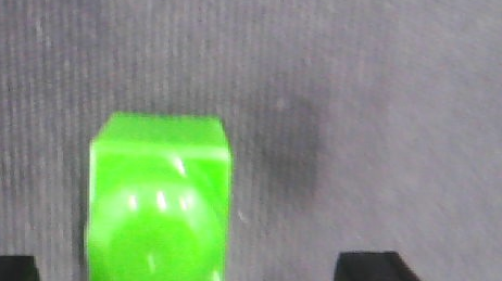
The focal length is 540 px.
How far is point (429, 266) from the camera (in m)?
0.157
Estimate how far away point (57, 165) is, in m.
0.153
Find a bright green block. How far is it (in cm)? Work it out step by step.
Location: (160, 184)
Edge pixels: (89, 266), (223, 272)
Span in the image = √((223 - 89)² + (272 - 266)²) = 134 px
True span ≈ 2.9 cm
Depth = focal length × true span / span in the image = 540 × 2.9 / 134 = 11.7 cm
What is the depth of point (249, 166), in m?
0.152
